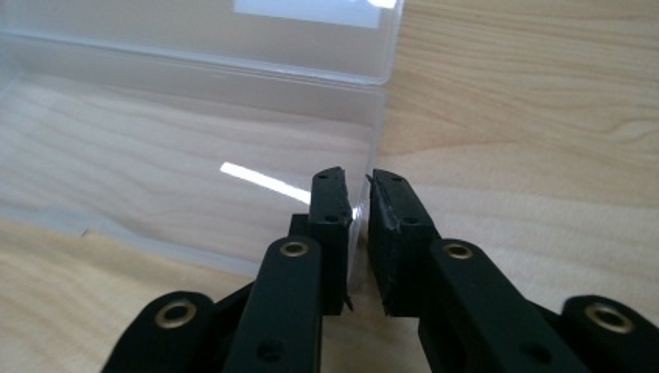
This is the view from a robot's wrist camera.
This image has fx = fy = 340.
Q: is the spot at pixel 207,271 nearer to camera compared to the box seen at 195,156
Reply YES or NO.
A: YES
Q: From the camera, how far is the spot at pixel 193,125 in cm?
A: I'd say 14.0 cm.
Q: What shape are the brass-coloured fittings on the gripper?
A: Round, like rings
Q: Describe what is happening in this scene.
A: A black two-fingered gripper reaches toward the side of a clear plastic box that lies open on a light wooden surface. One finger is on the inner side of the box's wall and the other is on the outer side. Light reflects off the clear plastic.
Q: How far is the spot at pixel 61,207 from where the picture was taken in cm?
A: About 12.4 cm.
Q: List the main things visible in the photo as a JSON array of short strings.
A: ["black two-fingered gripper", "clear plastic box with open lid", "light wooden surface"]
